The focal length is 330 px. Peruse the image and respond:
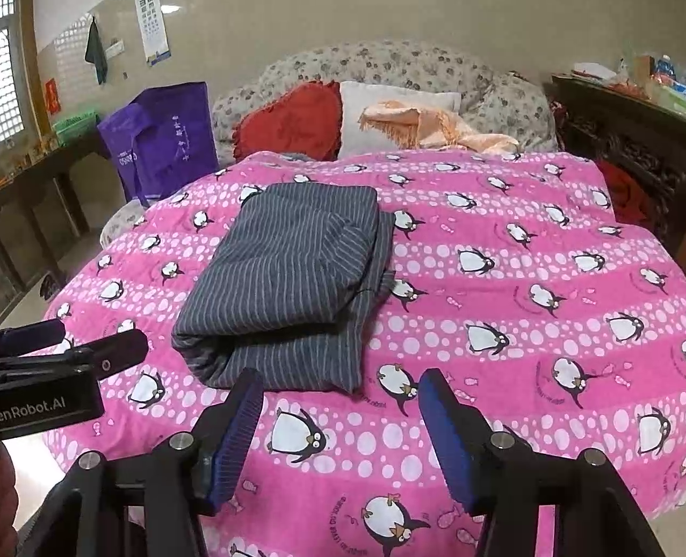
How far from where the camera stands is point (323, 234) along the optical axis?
0.441 m

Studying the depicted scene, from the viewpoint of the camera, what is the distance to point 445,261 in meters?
0.450

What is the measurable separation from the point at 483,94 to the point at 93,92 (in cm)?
230.3

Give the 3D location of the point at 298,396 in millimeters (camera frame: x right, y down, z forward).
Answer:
(-43, 113, 305)

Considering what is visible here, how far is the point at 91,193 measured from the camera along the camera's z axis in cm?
197.3

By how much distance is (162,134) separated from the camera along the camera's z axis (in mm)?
775

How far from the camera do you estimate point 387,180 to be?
1.991 ft

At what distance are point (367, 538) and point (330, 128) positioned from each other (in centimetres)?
110.0

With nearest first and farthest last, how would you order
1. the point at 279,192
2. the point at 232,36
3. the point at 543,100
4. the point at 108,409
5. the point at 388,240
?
the point at 108,409 < the point at 388,240 < the point at 279,192 < the point at 543,100 < the point at 232,36

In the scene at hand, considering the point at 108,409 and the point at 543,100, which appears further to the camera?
the point at 543,100

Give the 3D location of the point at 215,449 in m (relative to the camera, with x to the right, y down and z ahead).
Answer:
(-0.034, 0.045, 0.075)

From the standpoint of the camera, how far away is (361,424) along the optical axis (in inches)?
11.06

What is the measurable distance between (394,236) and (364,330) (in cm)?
17.6

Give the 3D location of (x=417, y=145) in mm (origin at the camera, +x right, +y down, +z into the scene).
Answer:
(220, -390, 905)

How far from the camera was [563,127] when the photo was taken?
3.430 ft

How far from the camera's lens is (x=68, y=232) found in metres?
2.071

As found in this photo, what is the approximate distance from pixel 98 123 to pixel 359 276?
2.284 m

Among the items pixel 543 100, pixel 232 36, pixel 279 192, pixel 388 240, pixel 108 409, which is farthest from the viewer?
pixel 232 36

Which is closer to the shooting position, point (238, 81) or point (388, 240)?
point (388, 240)

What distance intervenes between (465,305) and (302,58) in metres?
1.168

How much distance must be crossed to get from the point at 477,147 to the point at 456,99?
27.6 centimetres

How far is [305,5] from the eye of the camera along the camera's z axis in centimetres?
108.4

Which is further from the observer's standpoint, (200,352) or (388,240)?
(388,240)
